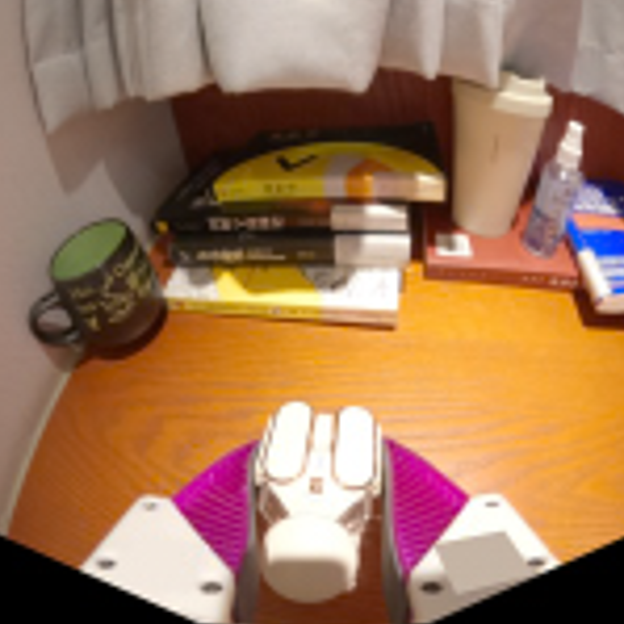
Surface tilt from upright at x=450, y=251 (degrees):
87
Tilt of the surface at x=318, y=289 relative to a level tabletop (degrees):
8
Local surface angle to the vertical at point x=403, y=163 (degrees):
87
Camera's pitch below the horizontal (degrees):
47
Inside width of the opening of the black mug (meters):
0.073
